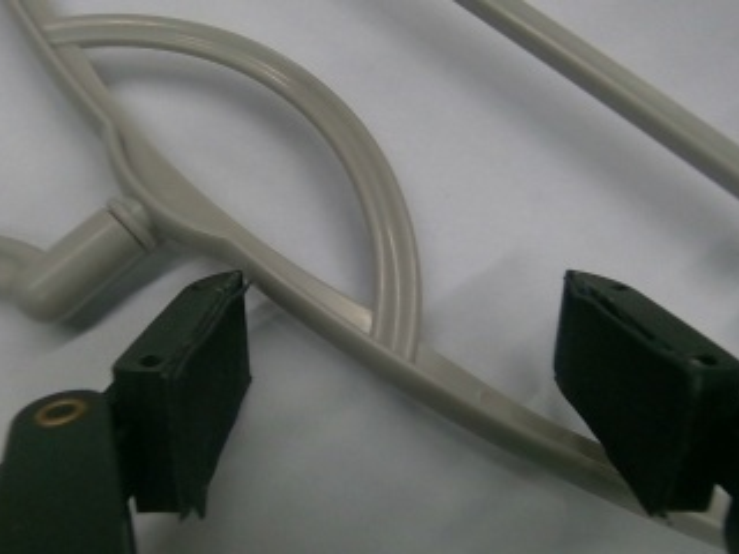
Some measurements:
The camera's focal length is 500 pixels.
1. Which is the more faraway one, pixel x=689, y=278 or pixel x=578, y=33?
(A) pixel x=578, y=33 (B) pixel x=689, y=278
(A)
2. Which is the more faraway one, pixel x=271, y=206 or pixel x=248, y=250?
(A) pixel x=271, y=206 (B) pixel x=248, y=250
(A)
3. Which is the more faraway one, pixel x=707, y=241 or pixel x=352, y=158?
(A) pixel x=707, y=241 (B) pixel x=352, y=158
(A)
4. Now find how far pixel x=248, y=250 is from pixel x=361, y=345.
3 centimetres
